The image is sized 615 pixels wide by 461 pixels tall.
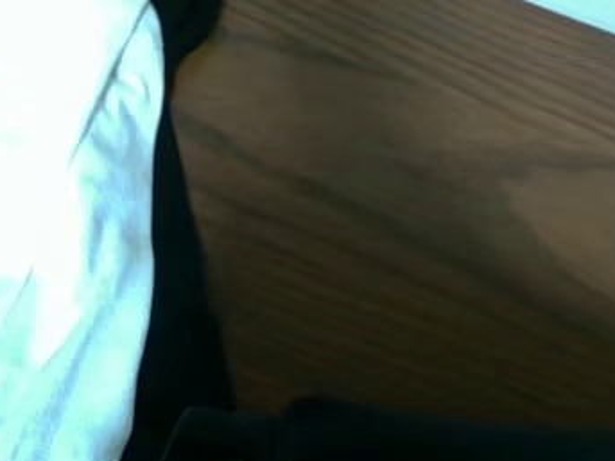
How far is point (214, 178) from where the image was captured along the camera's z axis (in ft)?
0.811

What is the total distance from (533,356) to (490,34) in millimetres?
152

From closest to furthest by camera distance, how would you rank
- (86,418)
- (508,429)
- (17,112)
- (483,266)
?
1. (86,418)
2. (17,112)
3. (508,429)
4. (483,266)

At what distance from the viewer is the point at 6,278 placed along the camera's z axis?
190 millimetres

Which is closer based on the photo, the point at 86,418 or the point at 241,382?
the point at 86,418

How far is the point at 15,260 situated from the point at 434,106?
0.622 ft

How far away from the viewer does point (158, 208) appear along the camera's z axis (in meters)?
0.229

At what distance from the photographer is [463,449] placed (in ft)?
0.741

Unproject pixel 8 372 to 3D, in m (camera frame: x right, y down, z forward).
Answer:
(-0.095, 0.045, 0.177)

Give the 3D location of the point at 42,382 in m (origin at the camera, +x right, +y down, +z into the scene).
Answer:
(-0.085, 0.049, 0.178)

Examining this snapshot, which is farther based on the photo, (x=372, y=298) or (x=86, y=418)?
(x=372, y=298)

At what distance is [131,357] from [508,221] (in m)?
0.171

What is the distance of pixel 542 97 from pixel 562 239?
2.72 inches

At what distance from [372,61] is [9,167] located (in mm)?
164

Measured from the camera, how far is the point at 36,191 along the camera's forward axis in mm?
200

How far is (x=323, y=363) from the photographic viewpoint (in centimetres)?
23.3

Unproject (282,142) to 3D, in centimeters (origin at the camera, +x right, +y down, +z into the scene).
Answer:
(-1.1, -3.8, 25.7)

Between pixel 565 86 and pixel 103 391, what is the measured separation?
0.812ft

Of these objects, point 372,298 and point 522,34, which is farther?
point 522,34

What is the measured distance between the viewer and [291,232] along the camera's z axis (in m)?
0.246

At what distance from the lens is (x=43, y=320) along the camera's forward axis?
18.7 centimetres

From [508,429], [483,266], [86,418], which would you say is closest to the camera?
[86,418]

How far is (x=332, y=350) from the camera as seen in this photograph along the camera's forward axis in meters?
0.235
